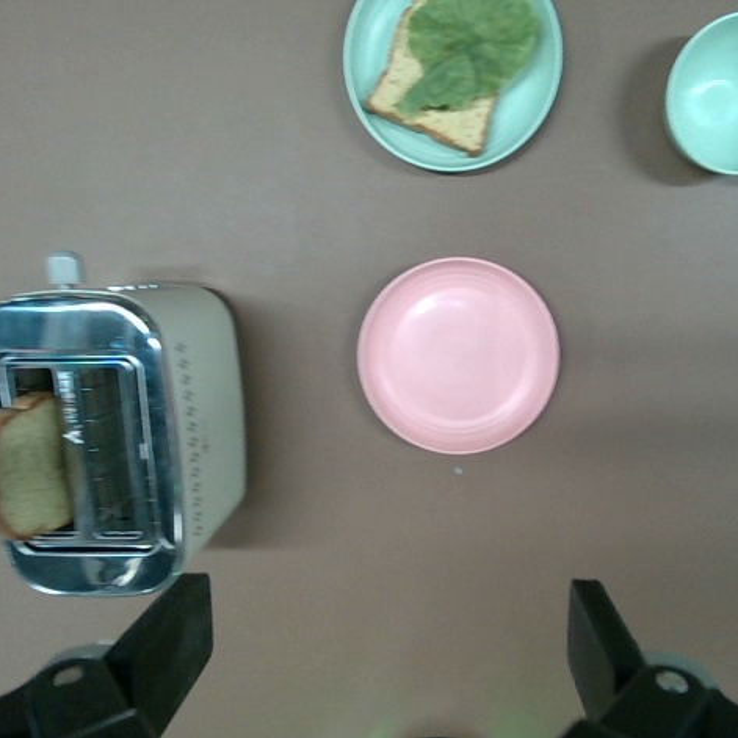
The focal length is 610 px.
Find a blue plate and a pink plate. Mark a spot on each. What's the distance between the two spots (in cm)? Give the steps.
Blue plate: at (527, 101), depth ≈ 57.1 cm
Pink plate: at (458, 337), depth ≈ 62.7 cm
Difference in the image plane ≈ 22.8 cm
Depth difference = 62.7 − 57.1 = 5.6 cm
Total distance = √(difference in the image plane² + depth difference²) = √(22.8² + 5.6²) = 23.5 cm
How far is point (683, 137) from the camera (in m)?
0.554
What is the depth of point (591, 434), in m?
0.641
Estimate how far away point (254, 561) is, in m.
0.678
